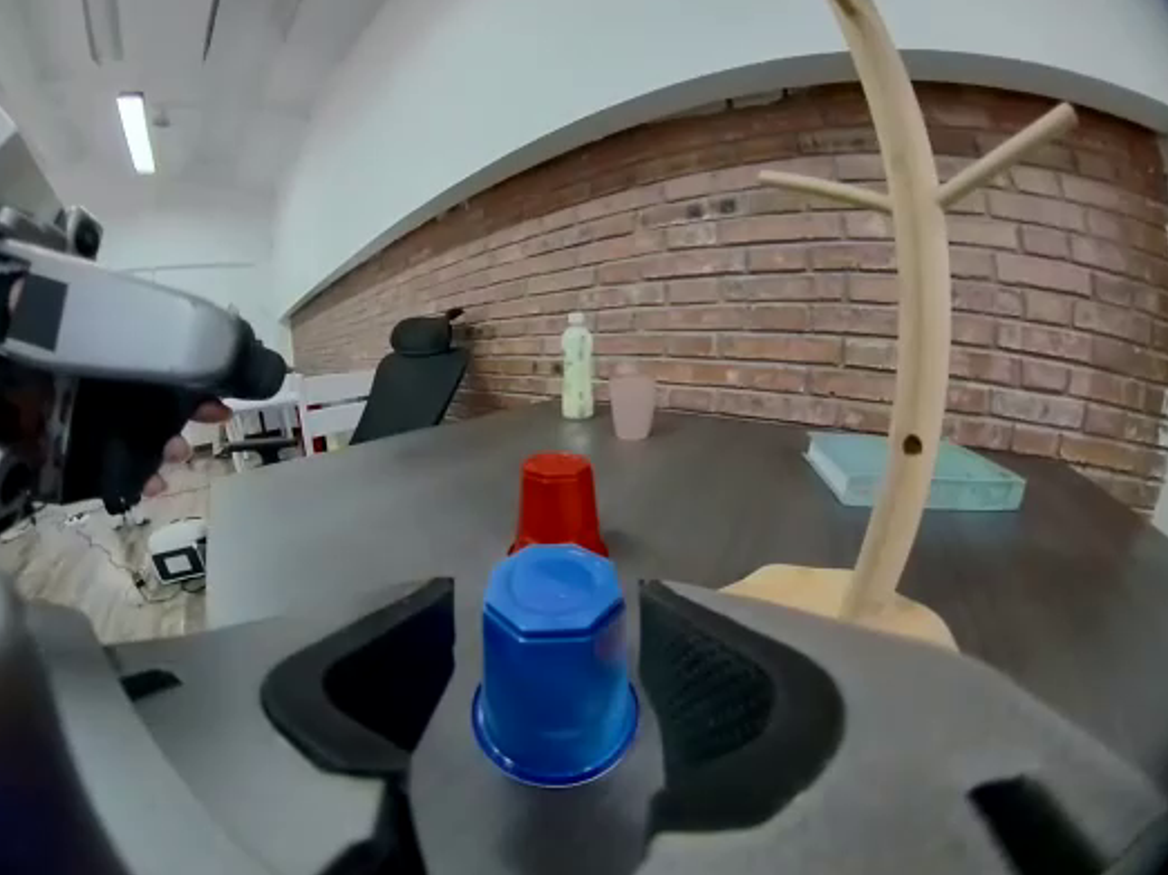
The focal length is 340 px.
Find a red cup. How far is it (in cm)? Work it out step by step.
Location: (560, 488)
Endpoints: (520, 501), (596, 505)
Apparent size = sqrt((596 - 520)**2 + (505 - 501)**2) = 76 px
Real size ~ 5.0 cm
Depth = focal length * real size / apparent size = 340 * 5.0 / 76 = 22.4 cm
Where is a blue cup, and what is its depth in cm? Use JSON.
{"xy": [553, 708], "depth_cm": 9.2}
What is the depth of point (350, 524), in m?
0.294
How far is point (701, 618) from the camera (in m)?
0.076
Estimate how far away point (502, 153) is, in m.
0.770
